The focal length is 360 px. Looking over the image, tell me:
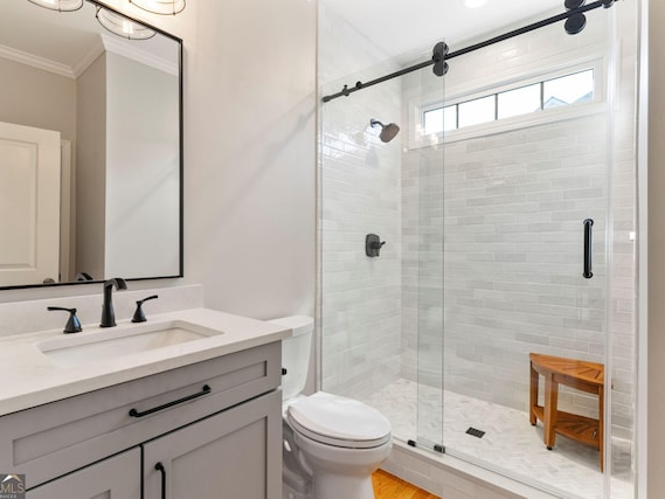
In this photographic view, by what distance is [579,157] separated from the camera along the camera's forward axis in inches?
86.1

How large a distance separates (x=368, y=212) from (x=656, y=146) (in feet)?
7.25

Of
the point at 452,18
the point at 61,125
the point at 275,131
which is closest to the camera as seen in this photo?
the point at 61,125

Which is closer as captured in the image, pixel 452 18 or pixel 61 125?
pixel 61 125

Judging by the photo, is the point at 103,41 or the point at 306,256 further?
the point at 306,256

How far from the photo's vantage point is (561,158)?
2.24 metres

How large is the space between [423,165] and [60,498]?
2.19m

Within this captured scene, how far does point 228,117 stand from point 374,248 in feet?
4.48

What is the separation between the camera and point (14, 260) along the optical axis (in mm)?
1071

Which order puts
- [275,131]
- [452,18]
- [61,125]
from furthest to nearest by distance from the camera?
[452,18] > [275,131] > [61,125]

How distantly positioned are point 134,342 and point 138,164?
26.4 inches

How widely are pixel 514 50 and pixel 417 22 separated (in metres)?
0.69

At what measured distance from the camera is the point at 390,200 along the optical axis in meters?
2.76

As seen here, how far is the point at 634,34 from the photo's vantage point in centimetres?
188

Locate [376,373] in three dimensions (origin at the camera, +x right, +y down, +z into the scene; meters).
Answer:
(0.32, 0.91, 2.62)

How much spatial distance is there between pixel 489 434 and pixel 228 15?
8.60 ft

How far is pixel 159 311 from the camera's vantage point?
1.38 m

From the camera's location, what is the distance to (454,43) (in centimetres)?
256

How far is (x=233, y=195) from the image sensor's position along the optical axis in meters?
1.67

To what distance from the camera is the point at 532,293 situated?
2.35 m

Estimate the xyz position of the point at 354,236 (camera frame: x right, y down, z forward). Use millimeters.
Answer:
(151, -89, 2455)

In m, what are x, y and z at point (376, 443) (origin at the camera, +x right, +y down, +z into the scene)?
(0.16, 0.71, 1.30)

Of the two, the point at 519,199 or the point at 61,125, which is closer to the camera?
the point at 61,125
